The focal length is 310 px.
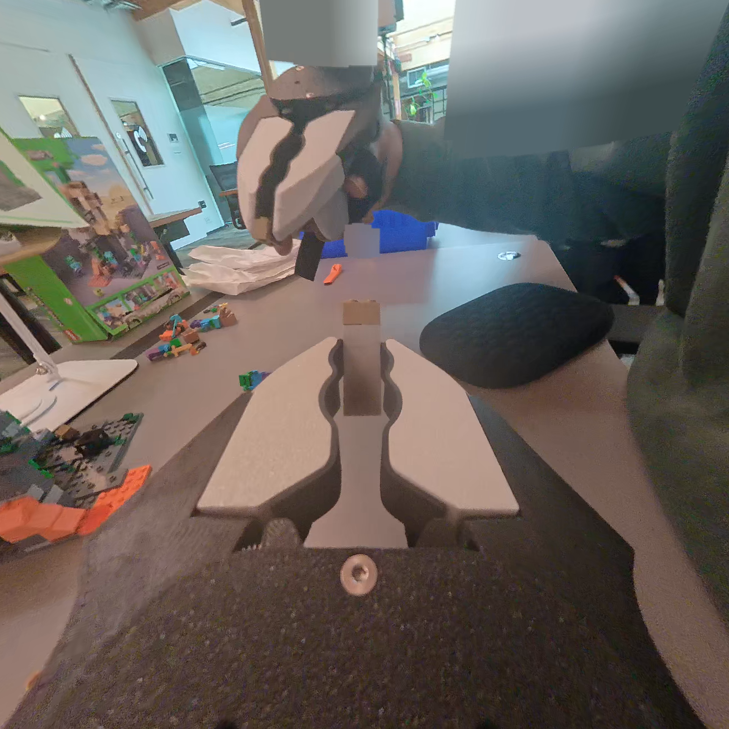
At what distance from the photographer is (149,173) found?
470.6 centimetres

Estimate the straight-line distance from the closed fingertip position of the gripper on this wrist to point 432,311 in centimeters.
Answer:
26.8

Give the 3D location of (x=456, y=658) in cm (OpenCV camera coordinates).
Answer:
(1.2, 3.9, 4.1)

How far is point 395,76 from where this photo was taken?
15.372ft

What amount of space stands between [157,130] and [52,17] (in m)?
1.349

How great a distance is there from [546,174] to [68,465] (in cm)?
50.6

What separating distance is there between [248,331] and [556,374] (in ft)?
1.238

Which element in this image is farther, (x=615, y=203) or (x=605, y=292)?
(x=605, y=292)

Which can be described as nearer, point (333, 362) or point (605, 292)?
point (333, 362)

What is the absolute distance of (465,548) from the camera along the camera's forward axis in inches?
2.45

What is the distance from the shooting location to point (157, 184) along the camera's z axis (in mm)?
4825

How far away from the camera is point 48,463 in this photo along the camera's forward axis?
10.60 inches

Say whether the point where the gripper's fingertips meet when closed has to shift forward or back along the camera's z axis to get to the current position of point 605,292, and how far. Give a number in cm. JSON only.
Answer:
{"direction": "forward", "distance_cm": 74.1}

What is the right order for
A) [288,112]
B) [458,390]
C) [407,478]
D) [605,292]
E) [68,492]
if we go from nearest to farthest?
1. [407,478]
2. [458,390]
3. [288,112]
4. [68,492]
5. [605,292]

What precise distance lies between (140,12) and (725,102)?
7108 mm

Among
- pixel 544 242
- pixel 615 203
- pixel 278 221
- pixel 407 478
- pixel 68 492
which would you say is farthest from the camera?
pixel 544 242

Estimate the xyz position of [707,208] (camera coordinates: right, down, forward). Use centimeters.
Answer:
(20.0, -9.1, 17.8)

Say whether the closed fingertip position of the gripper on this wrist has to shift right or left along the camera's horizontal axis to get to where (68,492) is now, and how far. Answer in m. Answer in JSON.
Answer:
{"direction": "left", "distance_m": 0.230}

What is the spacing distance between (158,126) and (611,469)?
6878 mm

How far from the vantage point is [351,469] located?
219mm

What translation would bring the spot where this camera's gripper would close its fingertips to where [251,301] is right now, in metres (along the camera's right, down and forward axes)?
(-0.196, -0.101, 0.390)

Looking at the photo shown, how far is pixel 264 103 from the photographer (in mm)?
207

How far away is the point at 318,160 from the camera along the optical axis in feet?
0.546

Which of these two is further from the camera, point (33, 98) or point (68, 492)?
point (33, 98)

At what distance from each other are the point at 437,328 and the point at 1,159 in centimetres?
50.5

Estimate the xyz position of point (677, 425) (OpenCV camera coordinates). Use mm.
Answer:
(180, 35, 176)

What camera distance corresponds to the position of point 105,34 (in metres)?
4.050
